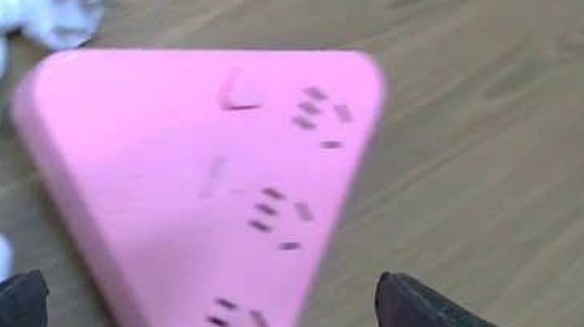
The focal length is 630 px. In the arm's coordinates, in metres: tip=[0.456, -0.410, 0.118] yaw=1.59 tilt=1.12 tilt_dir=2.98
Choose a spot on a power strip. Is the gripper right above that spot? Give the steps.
Power strip: at (197, 168)
Where the gripper would land: (164, 298)
Error right in the picture ≈ 0.010 m
Error up in the picture ≈ 0.042 m
Picture right, in the arm's axes = (cos(yaw), sin(yaw)) = (cos(1.59), sin(1.59)) = (-0.019, 1.000)
Picture up, in the arm's axes = (-sin(yaw), cos(yaw)) = (-1.000, -0.019)
Move = error right × picture right + error up × picture up = 0.010 × (-0.019, 1.000) + 0.042 × (-1.000, -0.019) = (-0.042, 0.009) m
New position = tip + move = (0.456, -0.410) + (-0.042, 0.009) = (0.414, -0.401) m
Distance to move = √((-0.042)² + 0.009²) = 0.043 m
Lined up (within 0.02 m)? 0.043 ≥ 0.02, so no
